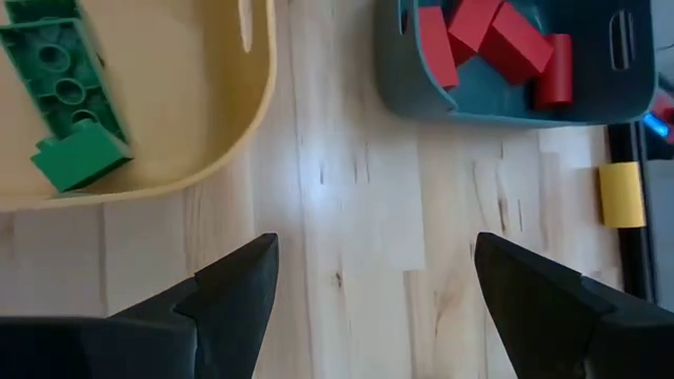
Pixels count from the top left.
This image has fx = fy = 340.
The gripper needs to line up with the green block located at (74, 159); what side-to-side move does that take? Roughly is fine.
=> Roughly 13 cm left.
Give the fingertip-relative position of the yellow tray located at (191, 73), gripper frame. Roughly is fine.
=> 11 cm left, 5 cm up and 14 cm forward, gripper frame.
In the direction the gripper is pointing, how far off is the green block located at (74, 159)? Roughly is fine.
=> Looks like 6 cm.
The gripper tips — how far from the round yellow block located at (618, 174)? Roughly is fine.
=> Around 33 cm, I'd say.
